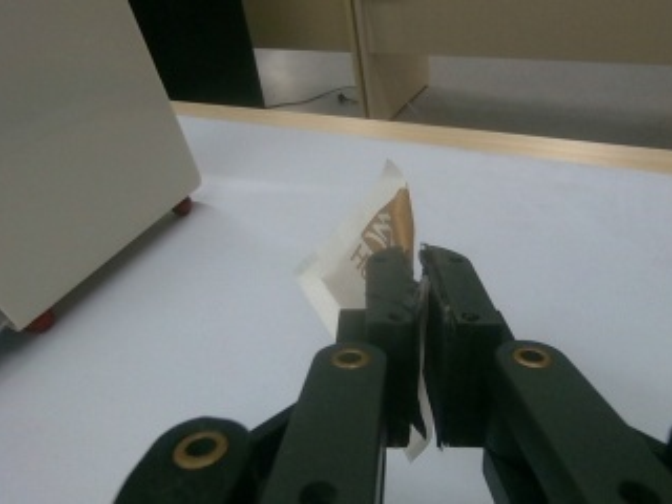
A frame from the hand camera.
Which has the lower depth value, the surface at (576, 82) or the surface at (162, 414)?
the surface at (162, 414)
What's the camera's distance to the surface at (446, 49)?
roughly 1464 millimetres
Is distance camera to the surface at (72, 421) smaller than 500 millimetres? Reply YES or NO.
YES
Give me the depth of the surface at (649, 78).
roughly 1810 millimetres
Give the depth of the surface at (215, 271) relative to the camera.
roughly 301 millimetres
